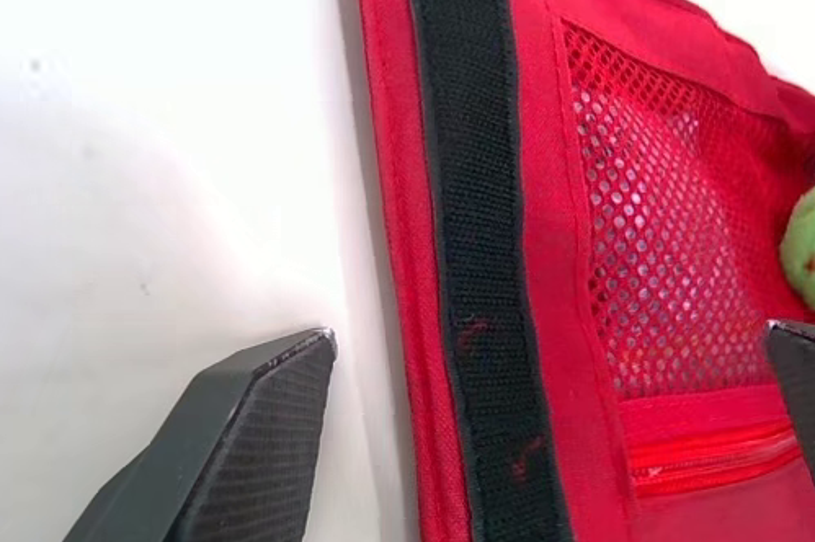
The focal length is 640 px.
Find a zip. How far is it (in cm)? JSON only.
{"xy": [730, 456], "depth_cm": 15.0}
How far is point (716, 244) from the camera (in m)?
0.172
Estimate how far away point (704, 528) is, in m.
0.142
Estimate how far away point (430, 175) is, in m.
0.116
